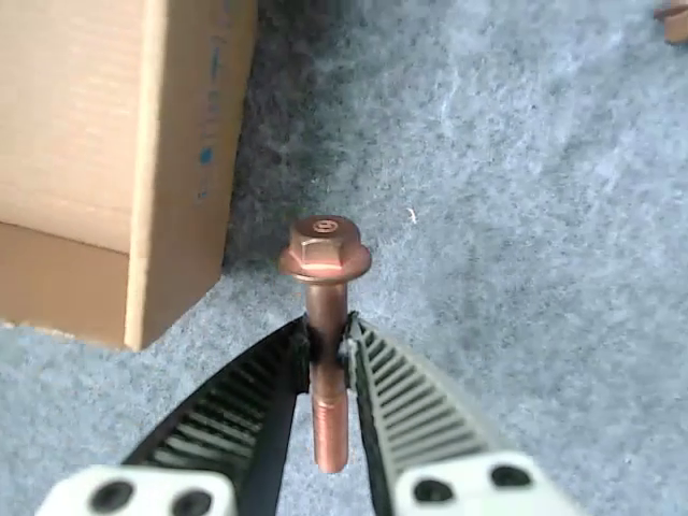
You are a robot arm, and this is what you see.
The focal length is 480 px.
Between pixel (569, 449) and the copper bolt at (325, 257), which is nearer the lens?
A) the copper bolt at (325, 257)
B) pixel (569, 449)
A) the copper bolt at (325, 257)
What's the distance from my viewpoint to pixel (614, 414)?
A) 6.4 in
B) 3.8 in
A) 6.4 in
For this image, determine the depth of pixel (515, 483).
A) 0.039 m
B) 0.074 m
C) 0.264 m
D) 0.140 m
B) 0.074 m
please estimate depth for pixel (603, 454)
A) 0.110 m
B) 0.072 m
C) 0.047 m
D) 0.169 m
D) 0.169 m
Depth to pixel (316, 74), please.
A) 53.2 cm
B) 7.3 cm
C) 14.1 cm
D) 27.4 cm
C) 14.1 cm
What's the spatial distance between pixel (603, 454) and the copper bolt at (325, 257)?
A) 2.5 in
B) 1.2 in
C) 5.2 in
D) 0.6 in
C) 5.2 in
